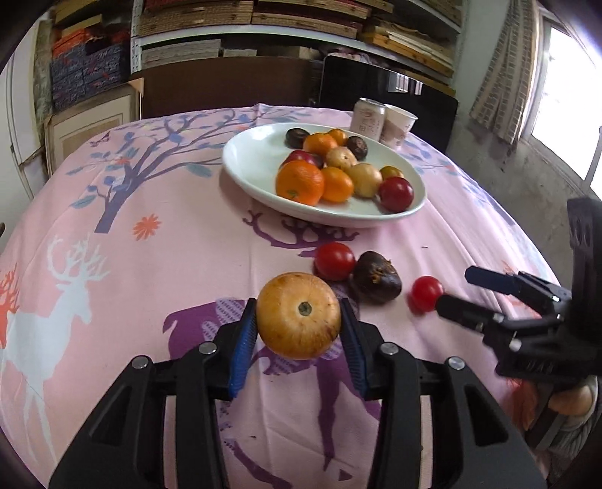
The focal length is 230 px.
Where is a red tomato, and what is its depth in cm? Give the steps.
Location: (335, 260)
Opposite edges: (315, 256), (354, 266)
Size in the image = √((354 − 315)² + (266 − 256)²) = 40 px
Actual size ≈ 3.0 cm
Depth = focal length × actual size ÷ size in the image = 230 × 3.0 ÷ 40 = 17.2 cm
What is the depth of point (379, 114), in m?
0.370
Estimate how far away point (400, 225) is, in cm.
24.8
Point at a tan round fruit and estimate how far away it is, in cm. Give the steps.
Location: (297, 313)
Opposite edges: (256, 316), (340, 316)
Size in the image = 340 − 256 = 84 px
Actual size ≈ 3.9 cm
Depth = focal length × actual size ÷ size in the image = 230 × 3.9 ÷ 84 = 10.7 cm
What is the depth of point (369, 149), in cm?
34.4
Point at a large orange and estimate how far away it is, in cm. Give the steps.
Location: (300, 182)
Opposite edges: (277, 174), (324, 188)
Size in the image = √((324 − 277)² + (188 − 174)²) = 49 px
Actual size ≈ 4.5 cm
Depth = focal length × actual size ÷ size in the image = 230 × 4.5 ÷ 49 = 21.1 cm
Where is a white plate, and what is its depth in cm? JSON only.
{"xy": [254, 155], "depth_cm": 29.1}
